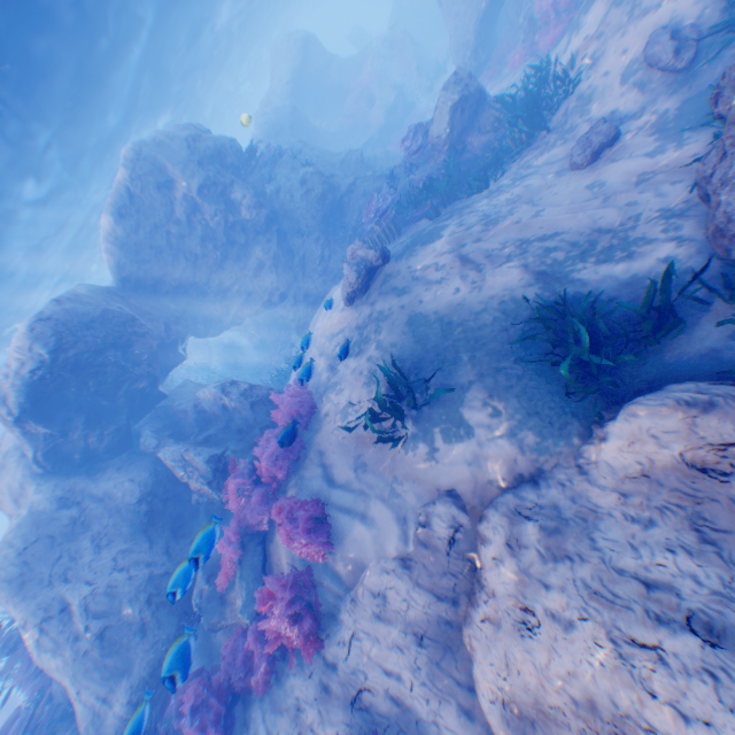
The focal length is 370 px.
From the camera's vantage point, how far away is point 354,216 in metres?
15.6

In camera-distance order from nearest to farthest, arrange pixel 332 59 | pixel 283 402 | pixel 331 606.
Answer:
pixel 331 606
pixel 283 402
pixel 332 59

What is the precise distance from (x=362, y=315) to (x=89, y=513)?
8816 mm

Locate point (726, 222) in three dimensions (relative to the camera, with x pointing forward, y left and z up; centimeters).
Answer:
(470, -459, 186)

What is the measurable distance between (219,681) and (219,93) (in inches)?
1609

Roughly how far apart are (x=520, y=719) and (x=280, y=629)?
423 centimetres

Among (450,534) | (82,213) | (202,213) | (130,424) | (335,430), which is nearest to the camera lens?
(450,534)

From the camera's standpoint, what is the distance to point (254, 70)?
3991cm

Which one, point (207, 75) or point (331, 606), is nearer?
point (331, 606)

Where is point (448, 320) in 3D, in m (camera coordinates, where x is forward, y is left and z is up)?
(7.44, -1.64, 0.94)

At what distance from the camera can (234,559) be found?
310 inches

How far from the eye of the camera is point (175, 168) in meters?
13.2

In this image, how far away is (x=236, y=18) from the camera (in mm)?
24984

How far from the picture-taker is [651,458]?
4.35 meters

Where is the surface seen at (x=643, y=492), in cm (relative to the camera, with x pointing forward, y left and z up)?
(434, -326, -147)

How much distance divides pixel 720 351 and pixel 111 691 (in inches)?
495

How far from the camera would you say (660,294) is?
16.4 feet

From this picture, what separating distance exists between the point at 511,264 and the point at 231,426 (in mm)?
8886

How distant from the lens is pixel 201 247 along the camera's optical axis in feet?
45.9

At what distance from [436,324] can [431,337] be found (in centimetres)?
30

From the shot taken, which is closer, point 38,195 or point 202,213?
point 202,213

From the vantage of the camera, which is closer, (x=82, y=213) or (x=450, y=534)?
(x=450, y=534)

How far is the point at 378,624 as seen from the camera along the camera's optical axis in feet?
19.8
